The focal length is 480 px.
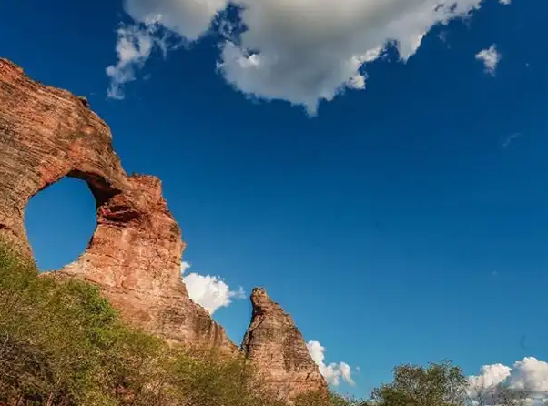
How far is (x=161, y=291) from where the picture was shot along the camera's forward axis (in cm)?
6103

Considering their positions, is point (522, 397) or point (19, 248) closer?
point (19, 248)

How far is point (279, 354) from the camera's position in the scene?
256ft

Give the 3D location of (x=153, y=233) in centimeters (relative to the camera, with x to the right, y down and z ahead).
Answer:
(-1621, 407, 6386)

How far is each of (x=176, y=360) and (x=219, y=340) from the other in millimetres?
30425

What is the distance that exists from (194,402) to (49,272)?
24110mm

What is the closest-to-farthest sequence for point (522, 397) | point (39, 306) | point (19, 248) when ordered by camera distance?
point (39, 306)
point (19, 248)
point (522, 397)

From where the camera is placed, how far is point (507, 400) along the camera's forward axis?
227 ft

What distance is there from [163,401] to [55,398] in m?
8.08

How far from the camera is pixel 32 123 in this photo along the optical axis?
1913 inches

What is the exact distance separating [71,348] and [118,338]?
7.86m

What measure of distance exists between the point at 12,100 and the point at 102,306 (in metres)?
24.1

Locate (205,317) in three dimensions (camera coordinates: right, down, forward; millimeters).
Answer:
(-9082, 14978, 63256)

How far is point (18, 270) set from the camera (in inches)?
1133

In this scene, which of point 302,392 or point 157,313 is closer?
point 157,313

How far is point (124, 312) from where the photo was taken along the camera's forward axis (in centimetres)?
5497

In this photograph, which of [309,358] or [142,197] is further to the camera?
[309,358]

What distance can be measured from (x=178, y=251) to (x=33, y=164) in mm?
24257

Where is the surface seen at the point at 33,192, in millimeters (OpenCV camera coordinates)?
(-24021, -1044, 46857)

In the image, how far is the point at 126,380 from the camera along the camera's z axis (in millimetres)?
33632

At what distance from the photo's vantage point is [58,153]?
50256 millimetres

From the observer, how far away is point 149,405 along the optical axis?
34924 millimetres

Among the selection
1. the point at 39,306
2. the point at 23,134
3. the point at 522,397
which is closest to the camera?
the point at 39,306
